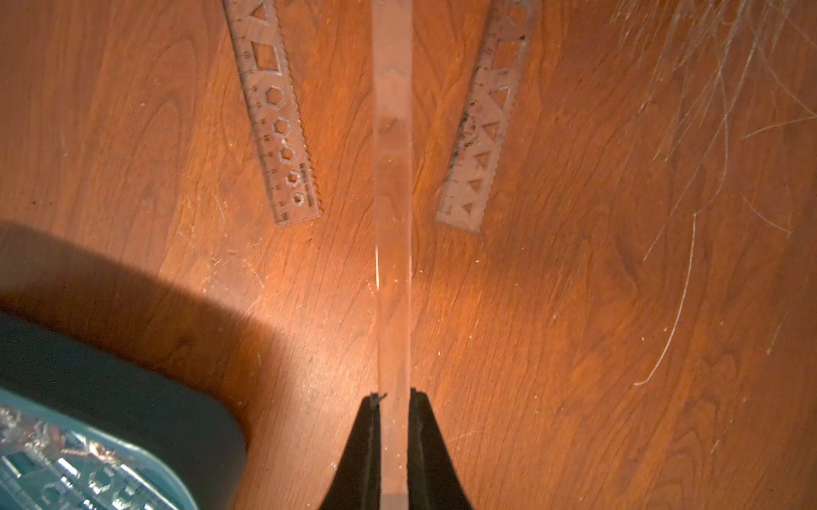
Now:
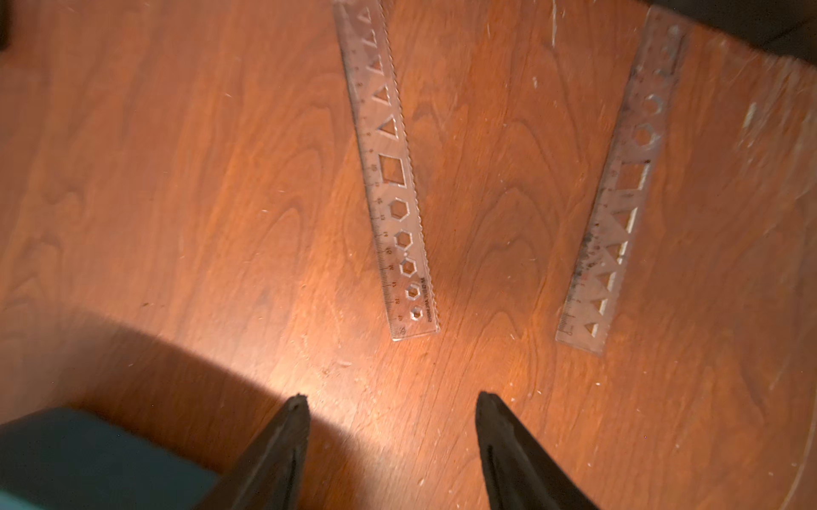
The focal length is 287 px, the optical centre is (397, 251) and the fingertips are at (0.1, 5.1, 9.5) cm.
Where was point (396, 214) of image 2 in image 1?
[272, 101]
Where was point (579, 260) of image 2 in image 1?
[456, 141]
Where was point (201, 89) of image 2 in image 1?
out of view
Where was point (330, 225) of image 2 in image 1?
[209, 116]
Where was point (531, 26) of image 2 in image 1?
out of view
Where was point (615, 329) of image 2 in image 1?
[493, 207]
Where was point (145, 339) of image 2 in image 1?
[37, 237]
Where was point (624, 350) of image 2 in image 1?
[502, 228]
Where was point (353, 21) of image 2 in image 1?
out of view
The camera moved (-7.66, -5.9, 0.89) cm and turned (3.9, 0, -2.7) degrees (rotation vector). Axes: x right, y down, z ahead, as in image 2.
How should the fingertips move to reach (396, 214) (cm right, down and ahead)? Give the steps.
In image 1: (272, 101)
Lens distortion: small
Without the rotation = (272, 101) rotated by (-3.9, 0, 2.7) degrees = (283, 120)
Parallax in x = 283 − 396 = -113 px
Pixels from centre = 283 − 397 = -114 px
Depth = (focal length × move right − pixels from centre × move ahead) / parallax = (287 × (-7.66) − (-114) × 0.89) / (-113) = (-2198.42 − (-101.46)) / (-113) = -2096.96 / (-113) = 18.6 cm
Right of the camera = (x − centre x) × depth / focal length = (396 − 397) × 18.6 / 287 = -0.1 cm
Down from the camera = (y − centre y) × depth / focal length = (214 − 251) × 18.6 / 287 = -2.4 cm
Offset = (right, down, depth) − fingertips = (-0.1, -2.4, 18.6) − (0.1, 5.1, 9.5) = (-0.2, -7.5, 9.1) cm
Between the fingers? no
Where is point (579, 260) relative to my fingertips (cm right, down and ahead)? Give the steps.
In image 1: (456, 141)
Lens distortion: small
Without the rotation = (456, 141) rotated by (-3.9, 0, 2.7) degrees = (459, 166)
Parallax in x = 459 − 579 = -120 px
Pixels from centre = 459 − 397 = 62 px
Depth = (focal length × move right − pixels from centre × move ahead) / parallax = (287 × (-7.66) − 62 × 0.89) / (-120) = (-2198.42 − 55.18) / (-120) = -2253.6 / (-120) = 18.8 cm
Right of the camera = (x − centre x) × depth / focal length = (579 − 397) × 18.8 / 287 = 11.9 cm
Down from the camera = (y − centre y) × depth / focal length = (260 − 251) × 18.8 / 287 = 0.6 cm
Offset = (right, down, depth) − fingertips = (11.9, 0.6, 18.8) − (0.1, 5.1, 9.5) = (11.8, -4.5, 9.3) cm
Between the fingers? no
